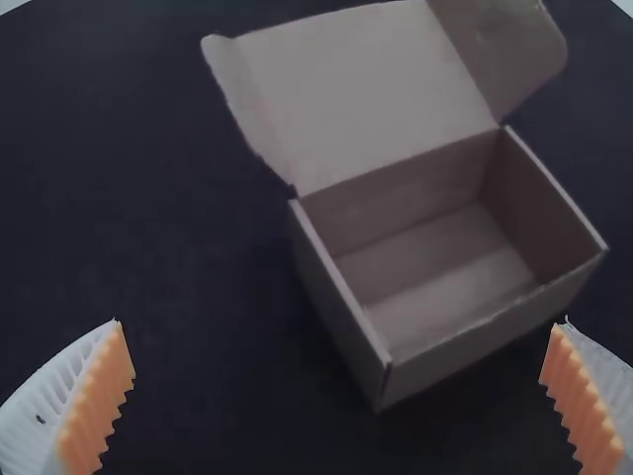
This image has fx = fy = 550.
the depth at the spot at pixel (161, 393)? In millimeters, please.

The estimated depth of the spot at pixel (161, 393) from the camera is 358 millimeters.

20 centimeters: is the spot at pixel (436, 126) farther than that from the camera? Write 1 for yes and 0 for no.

1

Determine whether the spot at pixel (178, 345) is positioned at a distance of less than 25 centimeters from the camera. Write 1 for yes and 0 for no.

0

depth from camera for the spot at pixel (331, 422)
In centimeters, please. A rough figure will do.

In camera coordinates, the spot at pixel (331, 422) has a depth of 35 centimeters.

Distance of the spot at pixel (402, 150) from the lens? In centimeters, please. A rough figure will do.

From where the picture was taken, the spot at pixel (402, 150) is about 36 centimeters away.

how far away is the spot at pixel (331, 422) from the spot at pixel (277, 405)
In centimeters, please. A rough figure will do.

The spot at pixel (331, 422) lies at a distance from the spot at pixel (277, 405) of about 4 centimeters.

